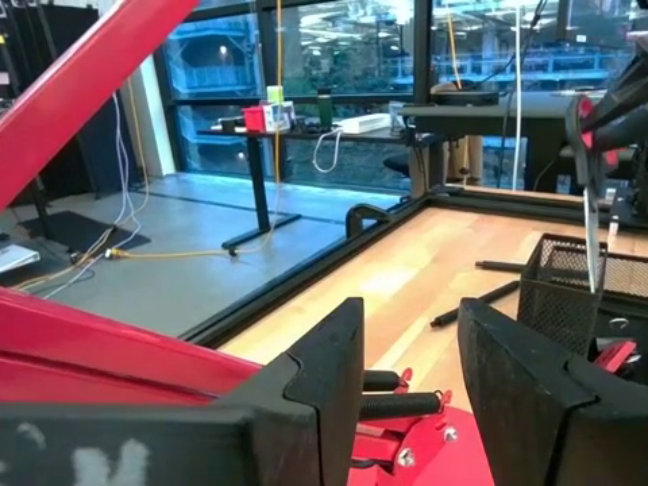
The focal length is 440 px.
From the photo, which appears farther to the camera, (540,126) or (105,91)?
(540,126)

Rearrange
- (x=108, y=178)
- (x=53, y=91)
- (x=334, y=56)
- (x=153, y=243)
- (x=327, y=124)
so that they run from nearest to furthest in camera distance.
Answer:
(x=53, y=91) → (x=327, y=124) → (x=153, y=243) → (x=334, y=56) → (x=108, y=178)

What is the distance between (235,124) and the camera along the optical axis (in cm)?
267.8

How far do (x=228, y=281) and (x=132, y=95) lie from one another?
265.4 cm

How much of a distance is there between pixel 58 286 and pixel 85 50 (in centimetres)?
290.3

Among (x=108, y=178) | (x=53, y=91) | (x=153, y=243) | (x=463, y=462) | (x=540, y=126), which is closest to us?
(x=53, y=91)

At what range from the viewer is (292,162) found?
12.195 ft

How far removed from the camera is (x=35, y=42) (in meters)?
3.234

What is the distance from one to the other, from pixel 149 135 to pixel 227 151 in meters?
0.758

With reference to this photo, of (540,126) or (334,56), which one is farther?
(334,56)

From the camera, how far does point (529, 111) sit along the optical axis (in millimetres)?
941

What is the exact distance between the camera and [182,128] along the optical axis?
4.504 metres

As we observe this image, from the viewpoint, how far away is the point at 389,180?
11.018ft

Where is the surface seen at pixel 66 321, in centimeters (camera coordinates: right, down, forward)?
(-5.7, 1.8, 10.1)

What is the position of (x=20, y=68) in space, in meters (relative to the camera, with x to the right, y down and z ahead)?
(-2.140, -1.241, 3.287)

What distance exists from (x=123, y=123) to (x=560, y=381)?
4641mm

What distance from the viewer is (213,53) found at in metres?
4.043

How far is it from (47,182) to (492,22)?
12.183ft

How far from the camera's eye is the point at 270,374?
0.222 feet

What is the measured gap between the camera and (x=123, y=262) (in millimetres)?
2858

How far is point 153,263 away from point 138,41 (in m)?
2.892

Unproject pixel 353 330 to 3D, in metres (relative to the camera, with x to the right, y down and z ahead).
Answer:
(0.006, 0.017, 0.084)
